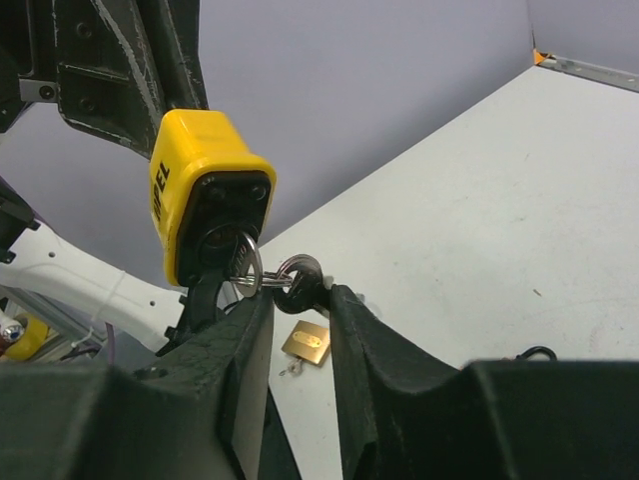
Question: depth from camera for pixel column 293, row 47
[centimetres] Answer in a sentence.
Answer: Pixel column 293, row 47 appears at a camera distance of 69.7 cm.

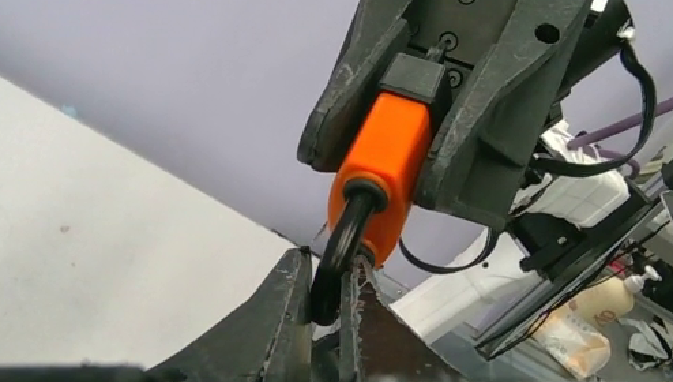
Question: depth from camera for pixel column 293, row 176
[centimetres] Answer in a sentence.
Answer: Pixel column 293, row 176 appears at a camera distance of 89.0 cm.

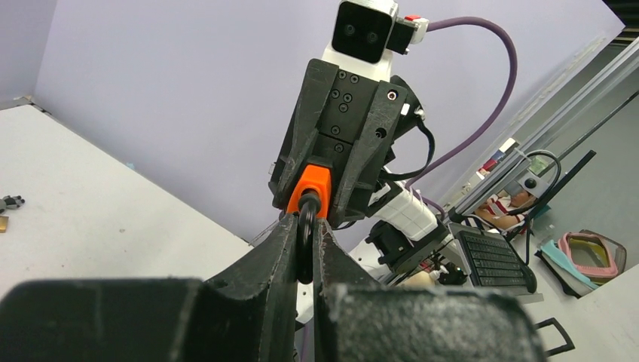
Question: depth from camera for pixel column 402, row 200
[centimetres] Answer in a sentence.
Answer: Pixel column 402, row 200 appears at a camera distance of 43.5 cm.

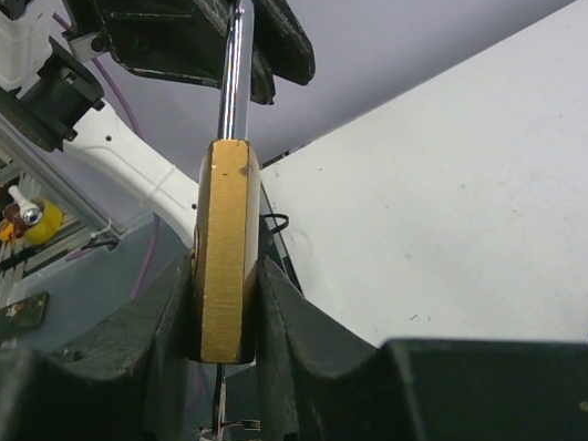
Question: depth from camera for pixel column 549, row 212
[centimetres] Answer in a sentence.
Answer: Pixel column 549, row 212 appears at a camera distance of 58.0 cm.

